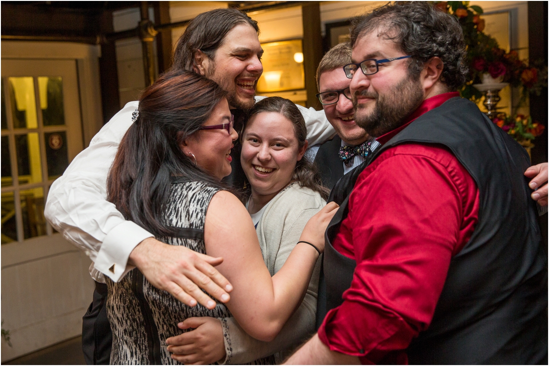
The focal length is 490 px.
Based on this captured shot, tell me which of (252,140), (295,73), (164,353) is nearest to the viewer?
(164,353)

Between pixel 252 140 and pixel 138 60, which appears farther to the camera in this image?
pixel 138 60

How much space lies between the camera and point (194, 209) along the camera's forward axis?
126 cm

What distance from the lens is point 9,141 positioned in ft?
14.2

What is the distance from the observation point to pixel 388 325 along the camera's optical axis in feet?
3.43

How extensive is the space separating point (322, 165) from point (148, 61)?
2756 millimetres

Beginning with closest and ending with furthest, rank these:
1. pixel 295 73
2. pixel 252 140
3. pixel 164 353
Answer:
pixel 164 353 < pixel 252 140 < pixel 295 73

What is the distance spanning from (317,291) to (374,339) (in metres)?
0.54

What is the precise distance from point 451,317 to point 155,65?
395 cm

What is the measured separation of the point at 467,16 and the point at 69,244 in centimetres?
397

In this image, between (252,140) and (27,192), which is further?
(27,192)

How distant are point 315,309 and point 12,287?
3.76 m

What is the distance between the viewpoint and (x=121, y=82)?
4.79 m

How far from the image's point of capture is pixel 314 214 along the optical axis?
1616 mm

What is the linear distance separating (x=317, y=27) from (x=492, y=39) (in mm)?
1315

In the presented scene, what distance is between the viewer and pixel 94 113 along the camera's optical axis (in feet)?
16.0

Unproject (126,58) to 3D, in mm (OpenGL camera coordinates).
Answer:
(-1425, 1202, -4727)

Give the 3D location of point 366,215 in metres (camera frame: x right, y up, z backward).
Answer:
(0.21, -0.08, -1.14)

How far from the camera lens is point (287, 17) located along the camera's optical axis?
404cm

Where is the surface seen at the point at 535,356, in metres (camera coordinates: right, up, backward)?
(0.66, -0.44, -1.24)

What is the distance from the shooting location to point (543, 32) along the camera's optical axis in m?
3.13

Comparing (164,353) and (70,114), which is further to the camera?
(70,114)

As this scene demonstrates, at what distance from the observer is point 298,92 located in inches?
160
